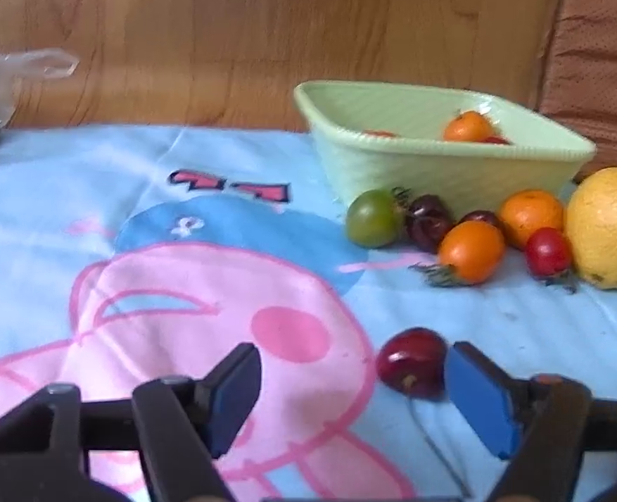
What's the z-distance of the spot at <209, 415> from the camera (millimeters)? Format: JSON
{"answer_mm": 105}

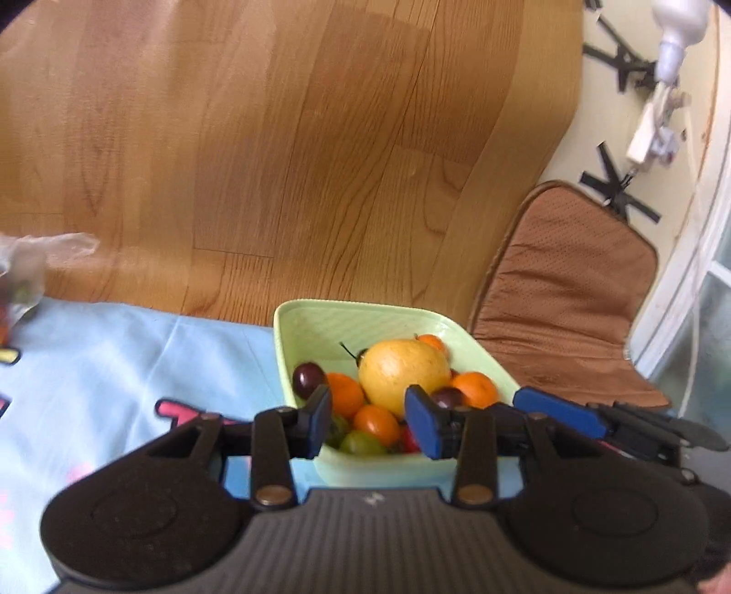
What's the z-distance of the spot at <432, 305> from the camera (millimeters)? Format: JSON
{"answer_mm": 416}

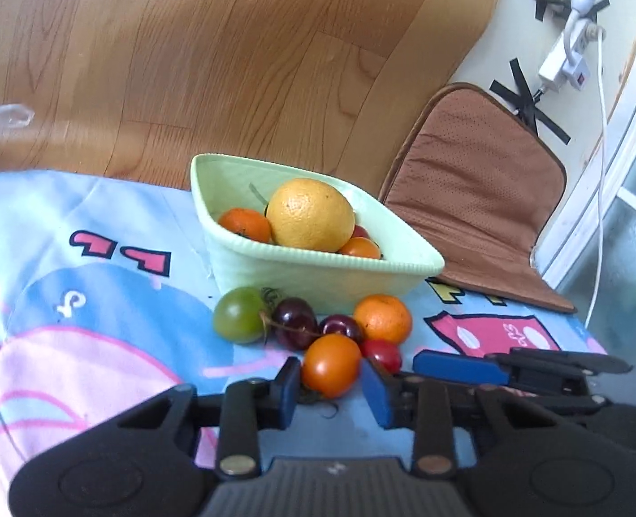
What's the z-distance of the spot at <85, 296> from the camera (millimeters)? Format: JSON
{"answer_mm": 154}

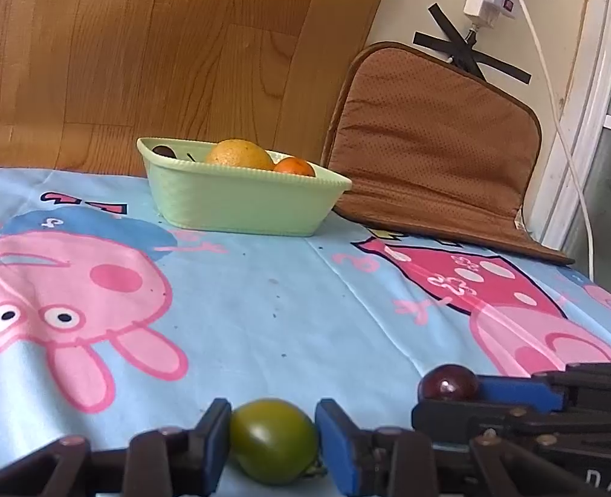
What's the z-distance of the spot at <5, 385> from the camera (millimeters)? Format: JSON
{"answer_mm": 139}

